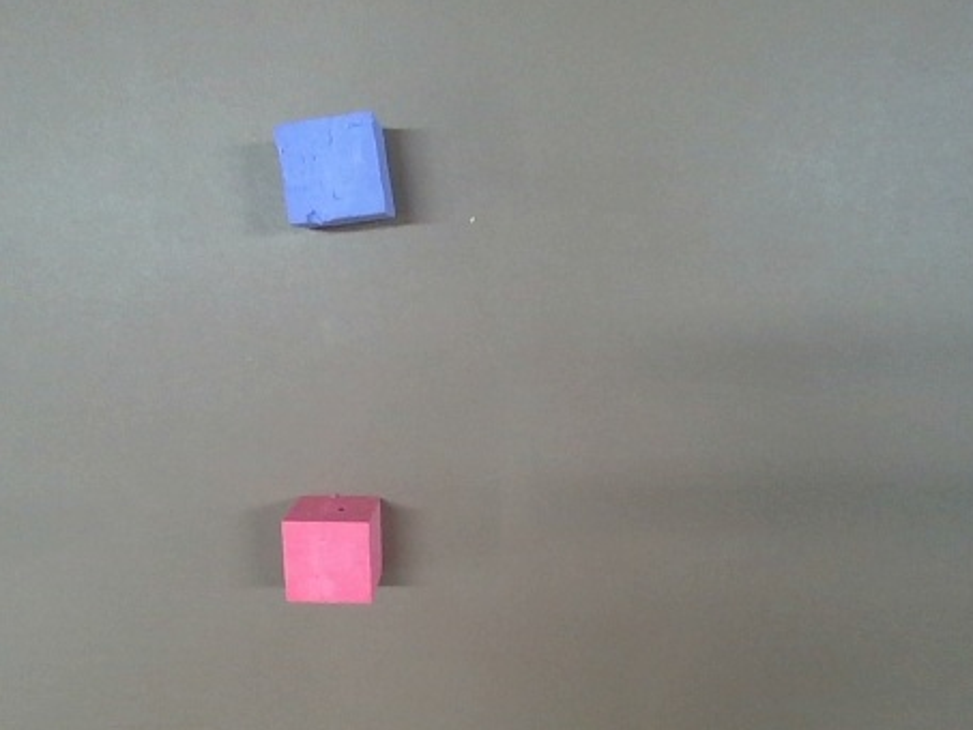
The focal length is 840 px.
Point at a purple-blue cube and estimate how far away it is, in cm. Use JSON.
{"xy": [336, 170], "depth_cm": 50.2}
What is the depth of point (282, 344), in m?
0.588
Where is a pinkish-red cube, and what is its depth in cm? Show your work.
Position in the image: (336, 550)
Edge pixels: (332, 497), (332, 602)
Apparent size = 602 - 497 = 105 px
True size ~ 7.5 cm
Distance from the camera = focal length * true size / apparent size = 840 * 7.5 / 105 = 60.0 cm
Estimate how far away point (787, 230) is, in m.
0.557
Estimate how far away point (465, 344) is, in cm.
58.4
